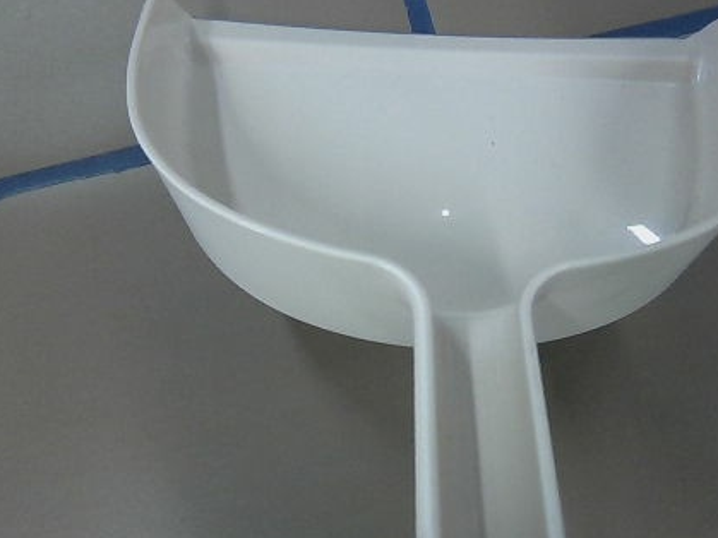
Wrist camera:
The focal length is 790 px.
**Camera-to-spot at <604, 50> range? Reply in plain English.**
Along the camera's viewing axis, the spot at <604, 50> is 31.9 centimeters out.

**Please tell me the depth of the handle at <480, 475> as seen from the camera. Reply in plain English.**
The range from the camera to the handle at <480, 475> is 18.2 centimeters.

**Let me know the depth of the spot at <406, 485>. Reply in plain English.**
The spot at <406, 485> is at a depth of 31.6 centimeters.

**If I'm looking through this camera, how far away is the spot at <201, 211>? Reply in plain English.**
The spot at <201, 211> appears at a camera distance of 22.4 centimeters.

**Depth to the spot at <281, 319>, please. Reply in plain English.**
The camera sees the spot at <281, 319> at a depth of 33.7 centimeters.

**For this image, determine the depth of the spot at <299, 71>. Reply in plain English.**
The spot at <299, 71> has a depth from the camera of 31.8 centimeters.

